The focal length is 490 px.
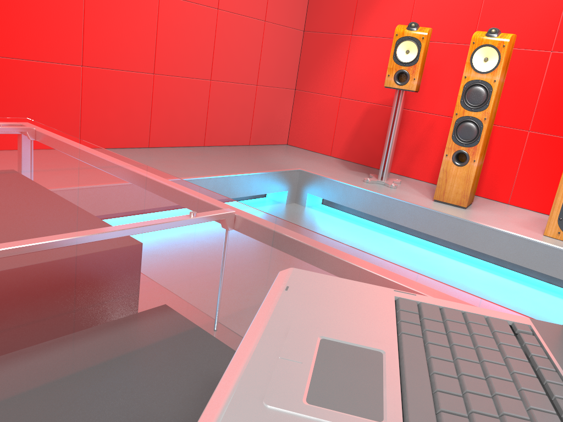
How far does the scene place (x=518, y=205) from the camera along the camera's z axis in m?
3.27

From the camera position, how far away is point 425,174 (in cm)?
368

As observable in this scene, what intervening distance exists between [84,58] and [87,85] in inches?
6.3

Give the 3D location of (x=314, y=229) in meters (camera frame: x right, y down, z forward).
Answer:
(0.20, 0.11, 2.98)

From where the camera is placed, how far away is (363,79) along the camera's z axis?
392 cm

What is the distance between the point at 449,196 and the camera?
3009 mm

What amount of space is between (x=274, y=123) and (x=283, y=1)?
3.27ft

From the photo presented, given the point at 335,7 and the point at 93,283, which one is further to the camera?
the point at 335,7

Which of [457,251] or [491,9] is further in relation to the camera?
[491,9]

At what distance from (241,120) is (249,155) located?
442 millimetres

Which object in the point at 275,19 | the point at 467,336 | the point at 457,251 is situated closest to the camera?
the point at 467,336

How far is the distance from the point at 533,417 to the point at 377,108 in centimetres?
374

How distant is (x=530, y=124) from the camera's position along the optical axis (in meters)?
3.17

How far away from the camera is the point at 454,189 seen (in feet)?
9.80

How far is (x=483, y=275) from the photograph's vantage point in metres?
2.63

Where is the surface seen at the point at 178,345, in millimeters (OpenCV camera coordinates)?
(-75, 98, 357)

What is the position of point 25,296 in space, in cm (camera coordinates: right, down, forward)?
(-21, 7, 39)

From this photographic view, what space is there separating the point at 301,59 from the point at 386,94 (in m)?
0.92

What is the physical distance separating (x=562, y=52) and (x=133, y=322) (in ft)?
11.1

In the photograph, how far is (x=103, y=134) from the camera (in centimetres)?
311

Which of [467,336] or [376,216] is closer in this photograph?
[467,336]

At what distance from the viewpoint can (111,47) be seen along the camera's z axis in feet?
9.80

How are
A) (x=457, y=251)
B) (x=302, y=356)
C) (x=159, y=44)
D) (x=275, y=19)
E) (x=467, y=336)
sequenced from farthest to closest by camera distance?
1. (x=275, y=19)
2. (x=159, y=44)
3. (x=457, y=251)
4. (x=467, y=336)
5. (x=302, y=356)
